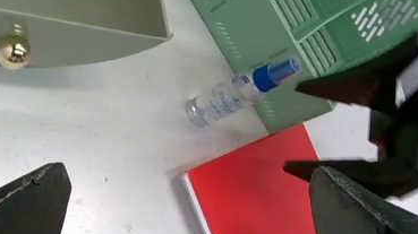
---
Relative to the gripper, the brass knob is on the left.
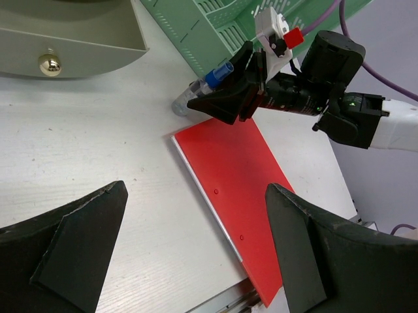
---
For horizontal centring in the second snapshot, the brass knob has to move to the right.
